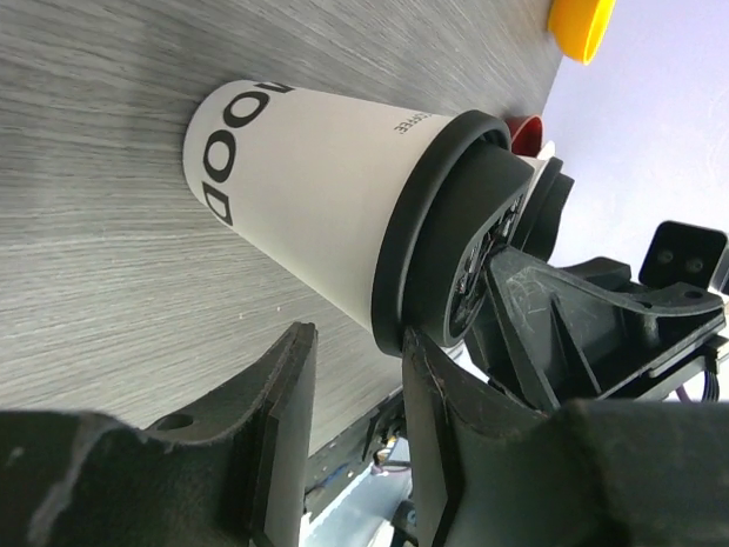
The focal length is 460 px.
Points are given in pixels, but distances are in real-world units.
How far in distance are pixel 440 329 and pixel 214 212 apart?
0.356 ft

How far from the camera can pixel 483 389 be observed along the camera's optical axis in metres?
0.090

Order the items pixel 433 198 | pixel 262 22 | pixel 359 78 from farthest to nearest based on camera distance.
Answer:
pixel 359 78
pixel 262 22
pixel 433 198

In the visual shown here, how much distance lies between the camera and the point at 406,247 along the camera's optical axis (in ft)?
0.439

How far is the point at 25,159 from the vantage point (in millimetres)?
141

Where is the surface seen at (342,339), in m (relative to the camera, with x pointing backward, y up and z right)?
(-0.397, -0.056, -0.019)

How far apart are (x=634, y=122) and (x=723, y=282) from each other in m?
0.585

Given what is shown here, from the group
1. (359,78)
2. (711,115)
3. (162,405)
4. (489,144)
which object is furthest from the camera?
(711,115)

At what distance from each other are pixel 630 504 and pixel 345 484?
568 mm

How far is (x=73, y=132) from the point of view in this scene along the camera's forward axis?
0.150 metres

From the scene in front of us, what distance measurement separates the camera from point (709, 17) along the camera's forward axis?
0.673 meters

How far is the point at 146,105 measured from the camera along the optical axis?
16.8cm

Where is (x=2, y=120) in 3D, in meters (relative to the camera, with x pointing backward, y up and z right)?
(-0.132, 0.044, -0.104)

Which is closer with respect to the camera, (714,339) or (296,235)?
(296,235)

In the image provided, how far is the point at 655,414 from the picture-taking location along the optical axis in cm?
3.4

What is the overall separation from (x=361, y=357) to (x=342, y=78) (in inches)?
10.63

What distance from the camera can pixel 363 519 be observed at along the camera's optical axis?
709mm

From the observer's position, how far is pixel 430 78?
0.359m

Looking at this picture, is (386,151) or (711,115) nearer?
(386,151)

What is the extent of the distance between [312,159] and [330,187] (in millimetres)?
14

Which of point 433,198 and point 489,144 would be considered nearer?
point 433,198

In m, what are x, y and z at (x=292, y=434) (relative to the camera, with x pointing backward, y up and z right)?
(-0.097, -0.034, -0.015)

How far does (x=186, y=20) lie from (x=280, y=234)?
87mm
